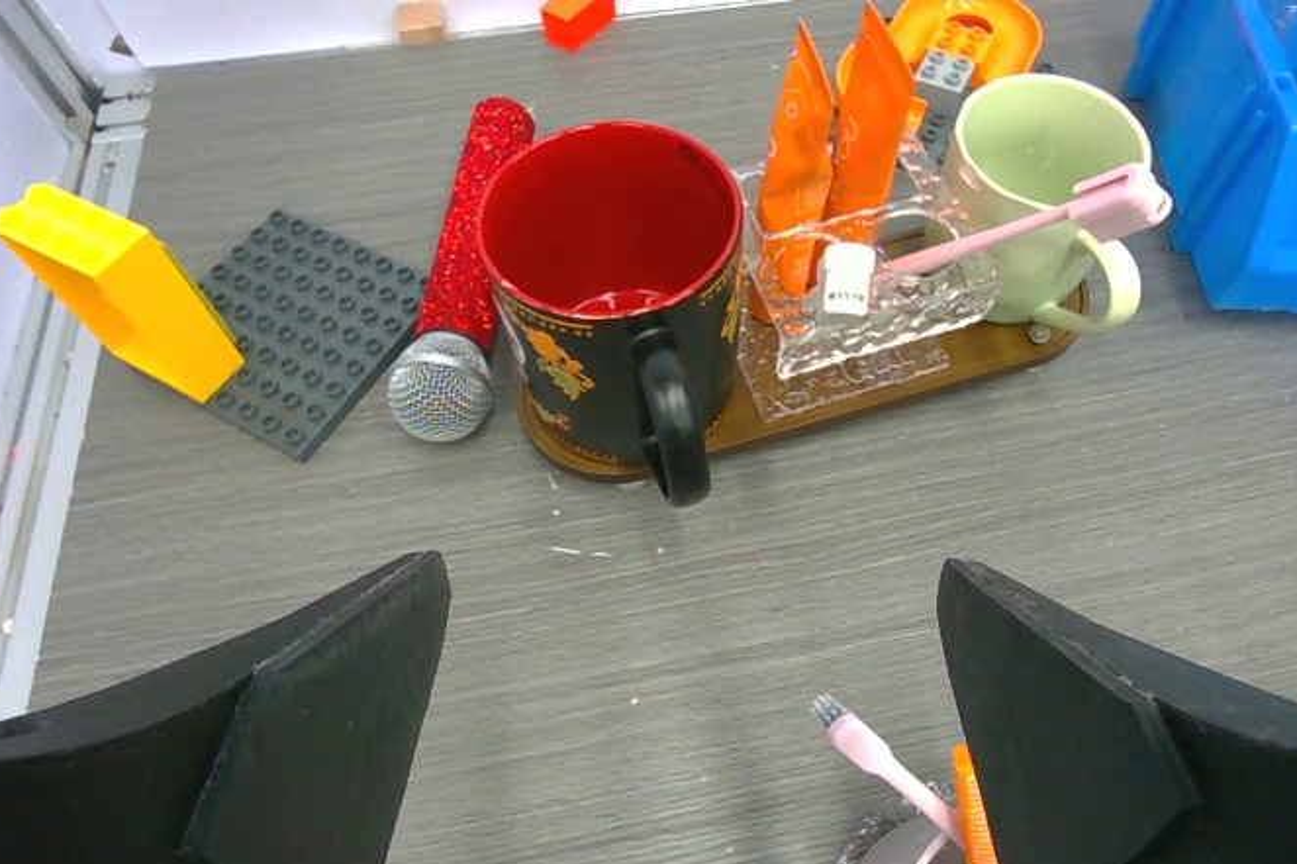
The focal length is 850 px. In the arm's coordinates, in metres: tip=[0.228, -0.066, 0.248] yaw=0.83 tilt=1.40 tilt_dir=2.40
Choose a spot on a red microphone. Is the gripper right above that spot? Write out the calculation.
Red microphone: pixel (451, 257)
Spot straight below the gripper: (700, 803)
Error right in the picture ≈ -0.131 m
Error up in the picture ≈ 0.268 m
Picture right, in the arm's axes = (cos(yaw), sin(yaw)) = (cos(0.83), sin(0.83)) = (0.675, 0.738)
Picture up, in the arm's axes = (-sin(yaw), cos(yaw)) = (-0.738, 0.675)
Move = error right × picture right + error up × picture up = -0.131 × (0.675, 0.738) + 0.268 × (-0.738, 0.675) = (-0.286, 0.084) m
New position = tip + move = (0.228, -0.066) + (-0.286, 0.084) = (-0.058, 0.018) m
Length of the move = √((-0.286)² + 0.084²) = 0.298 m
Lined up (within 0.02 m)? 0.298 ≥ 0.02, so no
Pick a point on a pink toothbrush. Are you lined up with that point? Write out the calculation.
Pink toothbrush: pixel (864, 749)
Spot straight below the gripper: (700, 803)
Error right in the picture ≈ 0.046 m
Error up in the picture ≈ -0.010 m, after correcting for the viewing angle (in raw pixels, the point is above the landing spot)
Picture right, in the arm's axes = (cos(yaw), sin(yaw)) = (cos(0.83), sin(0.83)) = (0.675, 0.738)
Picture up, in the arm's axes = (-sin(yaw), cos(yaw)) = (-0.738, 0.675)
Move = error right × picture right + error up × picture up = 0.046 × (0.675, 0.738) + (-0.010) × (-0.738, 0.675) = (0.038, 0.027) m
New position = tip + move = (0.228, -0.066) + (0.038, 0.027) = (0.266, -0.039) m
Length of the move = √(0.038² + 0.027²) = 0.047 m
Lined up (within 0.02 m)? 0.047 ≥ 0.02, so no
